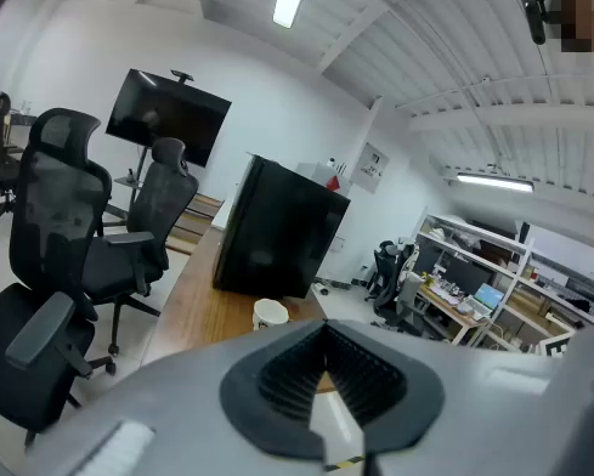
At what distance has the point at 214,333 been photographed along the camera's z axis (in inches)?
18.17

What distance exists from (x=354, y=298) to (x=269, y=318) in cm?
237.3

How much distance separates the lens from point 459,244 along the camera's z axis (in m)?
2.996

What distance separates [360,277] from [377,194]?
1.385 m

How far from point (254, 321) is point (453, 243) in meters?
4.068

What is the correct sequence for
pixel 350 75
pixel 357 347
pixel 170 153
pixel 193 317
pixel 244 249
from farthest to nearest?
pixel 350 75
pixel 170 153
pixel 244 249
pixel 193 317
pixel 357 347

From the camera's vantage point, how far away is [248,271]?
646mm

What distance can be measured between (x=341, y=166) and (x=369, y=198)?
651 millimetres

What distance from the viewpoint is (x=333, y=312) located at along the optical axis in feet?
6.851

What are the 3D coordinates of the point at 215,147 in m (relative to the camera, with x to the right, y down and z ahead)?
(-0.937, -1.007, 1.890)

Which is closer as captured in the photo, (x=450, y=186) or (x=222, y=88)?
(x=222, y=88)

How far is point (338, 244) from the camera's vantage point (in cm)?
253.2

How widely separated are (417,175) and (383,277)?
6.061 ft

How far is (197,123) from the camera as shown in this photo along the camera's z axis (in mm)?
1500

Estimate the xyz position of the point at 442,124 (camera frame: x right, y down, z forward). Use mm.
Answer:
(1802, -1447, 1646)

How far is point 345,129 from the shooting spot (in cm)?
216.5

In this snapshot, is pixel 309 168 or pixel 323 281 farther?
pixel 323 281

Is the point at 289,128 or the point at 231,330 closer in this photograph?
the point at 231,330

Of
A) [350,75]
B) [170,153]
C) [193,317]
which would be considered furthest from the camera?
[350,75]

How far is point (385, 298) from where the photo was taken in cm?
161.1

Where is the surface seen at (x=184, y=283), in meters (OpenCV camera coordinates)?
(-0.389, 0.156, 0.585)

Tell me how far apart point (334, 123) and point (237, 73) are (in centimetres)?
133.5

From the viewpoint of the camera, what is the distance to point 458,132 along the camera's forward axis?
1.754m
